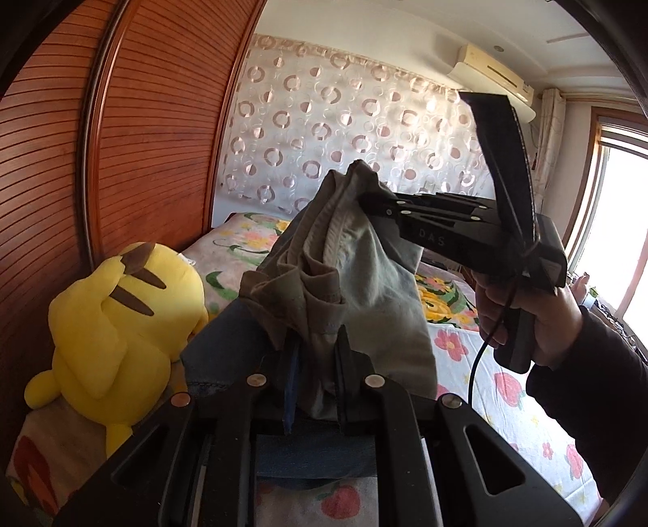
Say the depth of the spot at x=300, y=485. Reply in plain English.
From the viewpoint of this photo, the spot at x=300, y=485 is 99 mm away.
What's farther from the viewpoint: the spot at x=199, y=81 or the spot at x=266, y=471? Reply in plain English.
Of the spot at x=199, y=81 and the spot at x=266, y=471, the one with the larger depth is the spot at x=199, y=81.
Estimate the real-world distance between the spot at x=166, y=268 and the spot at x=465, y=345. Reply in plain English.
Straight-line distance, the spot at x=166, y=268 to the spot at x=465, y=345: 524 mm.
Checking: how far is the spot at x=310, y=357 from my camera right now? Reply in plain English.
The distance from the camera to the spot at x=310, y=357 comes out to 101 mm.
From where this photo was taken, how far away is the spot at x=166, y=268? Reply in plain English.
Along the camera's viewing axis, the spot at x=166, y=268 is 399 mm out.
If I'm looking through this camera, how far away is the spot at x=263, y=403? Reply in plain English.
The camera sees the spot at x=263, y=403 at a depth of 69 mm.
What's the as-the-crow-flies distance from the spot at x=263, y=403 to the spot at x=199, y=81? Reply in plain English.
The straight-line distance between the spot at x=263, y=403 and the spot at x=199, y=81 is 922 mm.
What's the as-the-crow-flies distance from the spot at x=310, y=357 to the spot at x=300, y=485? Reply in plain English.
The real-world distance between the spot at x=310, y=357 and the spot at x=300, y=485 is approximately 80 mm.
